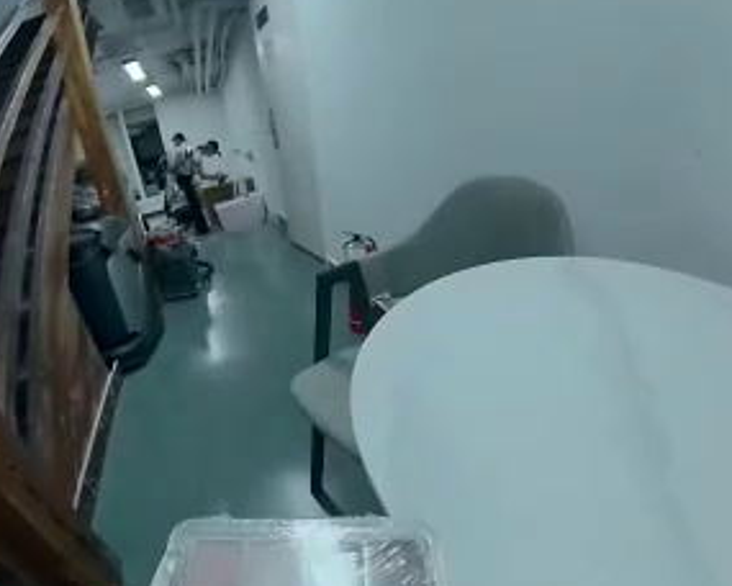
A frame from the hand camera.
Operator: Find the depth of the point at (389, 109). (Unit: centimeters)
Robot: about 148.1 cm
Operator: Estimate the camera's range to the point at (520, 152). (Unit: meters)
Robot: about 0.904 m
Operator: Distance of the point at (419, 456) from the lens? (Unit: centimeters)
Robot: about 20.7 cm
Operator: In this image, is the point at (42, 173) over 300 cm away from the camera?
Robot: no
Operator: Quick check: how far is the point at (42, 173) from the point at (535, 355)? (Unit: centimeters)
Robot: about 208.3 cm
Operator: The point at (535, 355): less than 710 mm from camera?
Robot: yes
